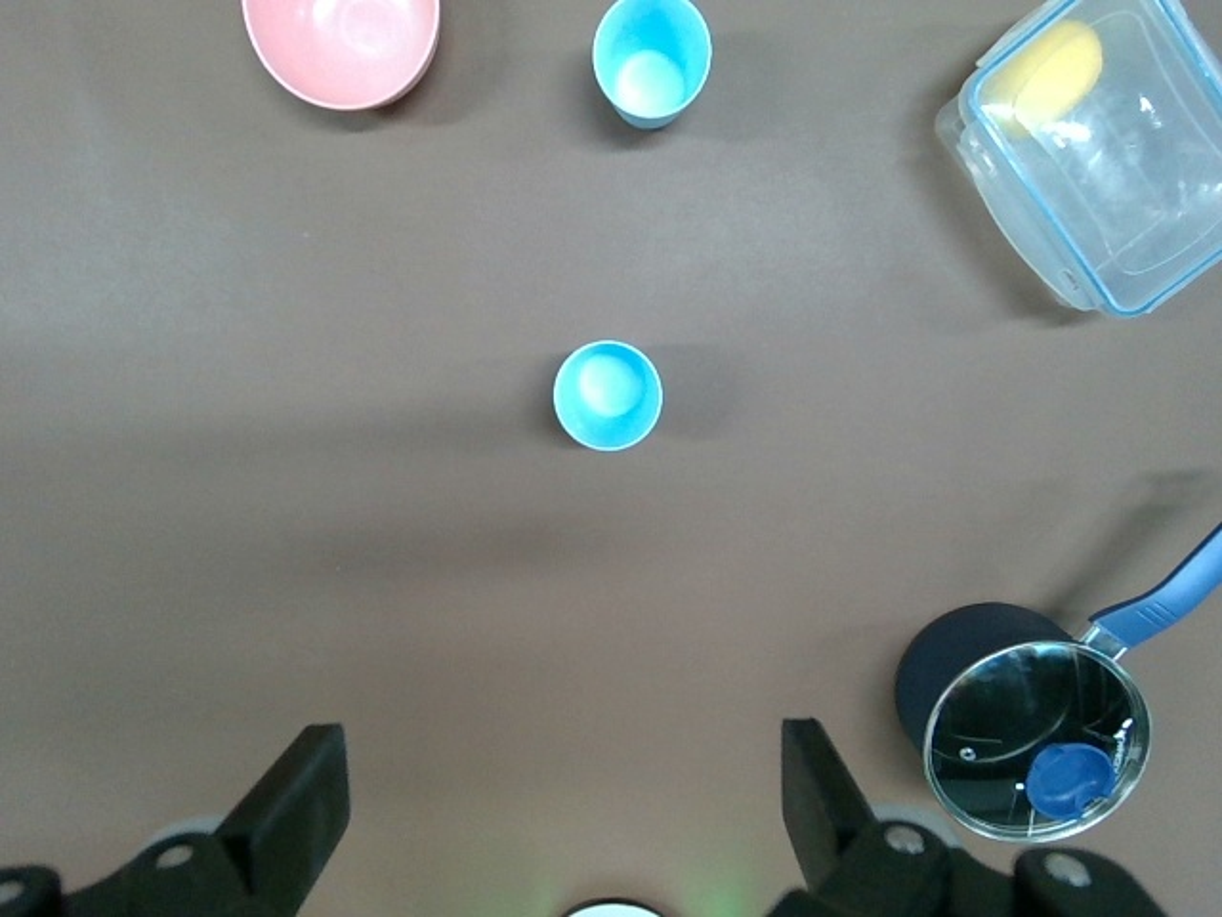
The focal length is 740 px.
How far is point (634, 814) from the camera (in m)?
0.680
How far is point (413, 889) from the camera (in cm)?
70.2
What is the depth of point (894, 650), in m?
0.638
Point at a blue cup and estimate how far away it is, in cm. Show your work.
Pixel: (652, 42)
Opposite edges: (594, 64), (709, 64)
Size in the image = 709 - 594 = 115 px
Physical size ≈ 8.0 cm
Depth = focal length × physical size / size in the image = 740 × 8.0 / 115 = 51.5 cm
